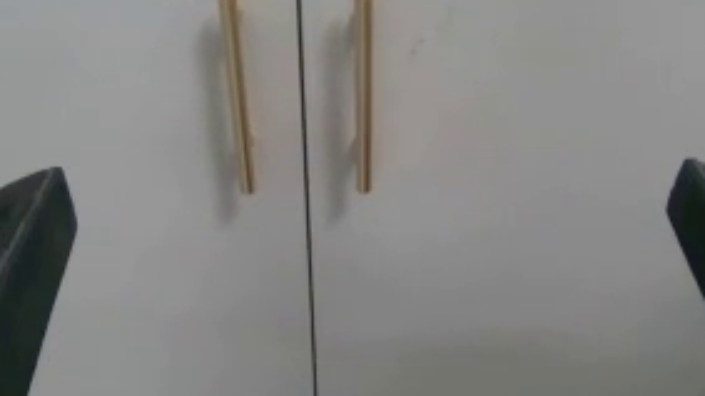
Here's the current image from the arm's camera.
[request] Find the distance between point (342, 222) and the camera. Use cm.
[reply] 61.6 cm
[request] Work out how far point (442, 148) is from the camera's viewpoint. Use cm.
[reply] 57.7 cm
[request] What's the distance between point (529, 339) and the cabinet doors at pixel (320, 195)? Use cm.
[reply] 23.9 cm
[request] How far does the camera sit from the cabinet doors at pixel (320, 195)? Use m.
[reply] 0.598 m
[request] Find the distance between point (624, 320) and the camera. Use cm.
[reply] 68.9 cm
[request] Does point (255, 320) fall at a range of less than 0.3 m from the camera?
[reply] no
